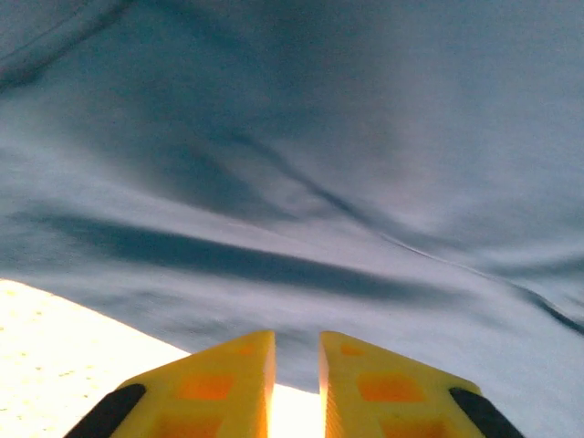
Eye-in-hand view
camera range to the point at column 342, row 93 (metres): 0.109
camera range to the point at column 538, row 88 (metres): 0.120
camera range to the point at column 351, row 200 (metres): 0.128
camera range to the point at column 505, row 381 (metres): 0.205
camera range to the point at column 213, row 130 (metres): 0.108
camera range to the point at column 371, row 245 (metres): 0.140
